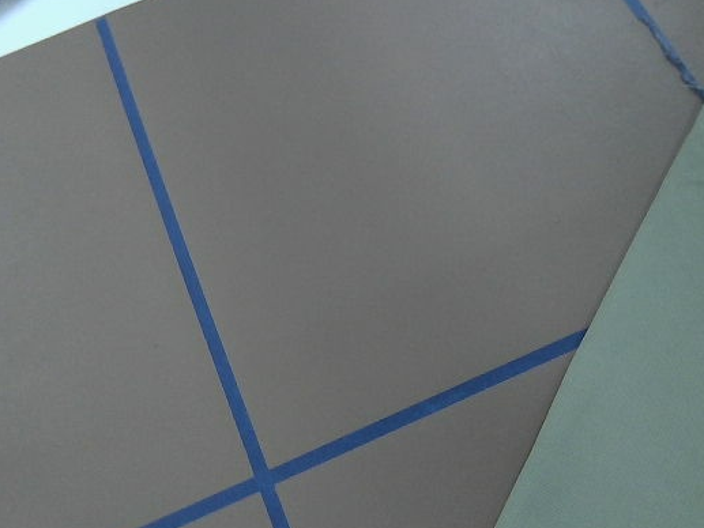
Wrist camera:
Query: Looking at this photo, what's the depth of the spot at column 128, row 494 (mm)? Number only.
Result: 411
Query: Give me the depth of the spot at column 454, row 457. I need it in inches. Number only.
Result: 16.2
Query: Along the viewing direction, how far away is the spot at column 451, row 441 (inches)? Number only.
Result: 16.3
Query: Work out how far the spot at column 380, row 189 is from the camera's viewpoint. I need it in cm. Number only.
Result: 47.0
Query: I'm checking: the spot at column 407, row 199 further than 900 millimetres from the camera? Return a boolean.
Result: false
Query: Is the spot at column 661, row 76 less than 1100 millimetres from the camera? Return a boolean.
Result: true
